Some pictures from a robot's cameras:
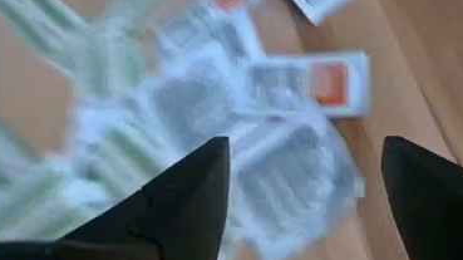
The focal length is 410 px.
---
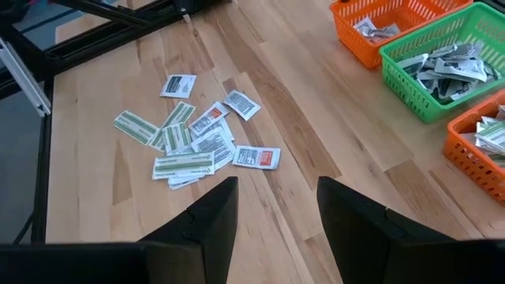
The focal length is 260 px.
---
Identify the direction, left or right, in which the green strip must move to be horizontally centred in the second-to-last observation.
right
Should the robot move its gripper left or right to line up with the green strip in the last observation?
left
